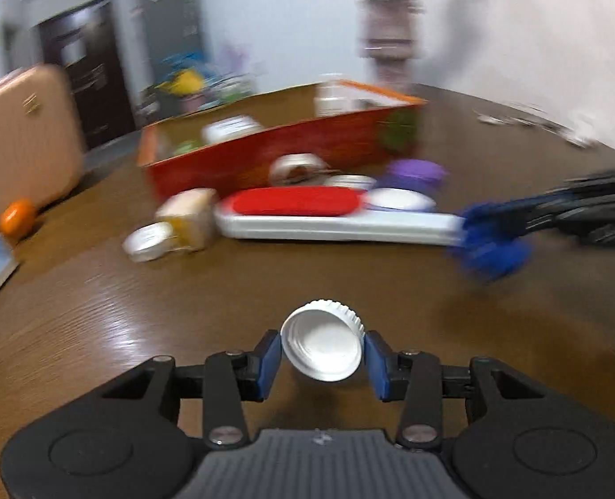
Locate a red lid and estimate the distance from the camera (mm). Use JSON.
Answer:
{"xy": [293, 201], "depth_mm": 262}

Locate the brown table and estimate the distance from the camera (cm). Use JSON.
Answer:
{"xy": [148, 307], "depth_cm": 22.6}

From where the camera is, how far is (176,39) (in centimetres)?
228.7

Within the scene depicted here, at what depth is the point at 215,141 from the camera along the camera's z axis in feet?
1.370

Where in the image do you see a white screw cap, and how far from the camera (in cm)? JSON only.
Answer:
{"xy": [322, 342], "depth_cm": 15.5}

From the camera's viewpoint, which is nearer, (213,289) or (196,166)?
(213,289)

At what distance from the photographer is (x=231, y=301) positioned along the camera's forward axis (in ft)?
0.729

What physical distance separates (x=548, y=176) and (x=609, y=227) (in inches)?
10.91

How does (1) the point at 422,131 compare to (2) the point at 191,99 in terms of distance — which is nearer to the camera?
(1) the point at 422,131

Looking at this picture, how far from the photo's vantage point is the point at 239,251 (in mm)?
267

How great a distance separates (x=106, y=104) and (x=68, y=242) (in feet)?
14.593

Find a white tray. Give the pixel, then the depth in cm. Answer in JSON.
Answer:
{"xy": [339, 227], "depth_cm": 24.7}

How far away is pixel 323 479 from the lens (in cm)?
4.5

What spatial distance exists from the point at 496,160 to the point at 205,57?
2.898m

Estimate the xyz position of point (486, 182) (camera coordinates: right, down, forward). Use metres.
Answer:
(0.195, -0.074, 0.320)

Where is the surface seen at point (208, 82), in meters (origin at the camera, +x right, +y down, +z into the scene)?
(-0.724, -1.209, 2.106)

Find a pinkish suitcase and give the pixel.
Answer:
(20, 138)

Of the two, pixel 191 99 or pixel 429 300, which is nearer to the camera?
pixel 429 300

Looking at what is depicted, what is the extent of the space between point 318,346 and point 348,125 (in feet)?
0.825

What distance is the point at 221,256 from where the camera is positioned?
0.868 feet

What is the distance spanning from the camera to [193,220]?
0.257 m

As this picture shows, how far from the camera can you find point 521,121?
19.78 inches
